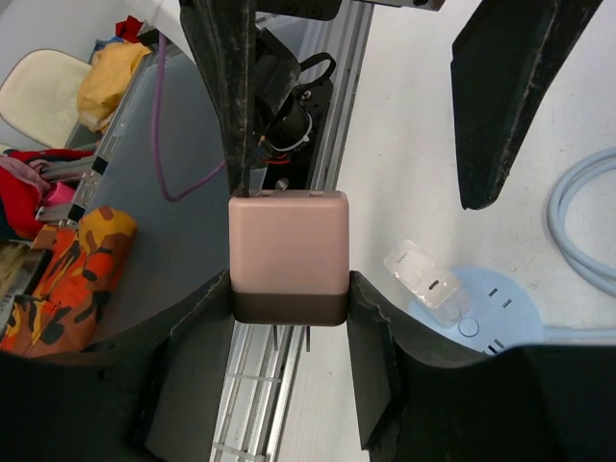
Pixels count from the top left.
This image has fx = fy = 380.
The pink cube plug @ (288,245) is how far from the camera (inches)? 4.9 inches.
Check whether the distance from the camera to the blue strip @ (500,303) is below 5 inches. No.
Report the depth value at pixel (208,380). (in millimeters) 104 millimeters.
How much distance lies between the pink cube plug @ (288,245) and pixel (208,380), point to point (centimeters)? 4.7 centimeters.
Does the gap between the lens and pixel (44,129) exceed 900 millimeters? Yes.
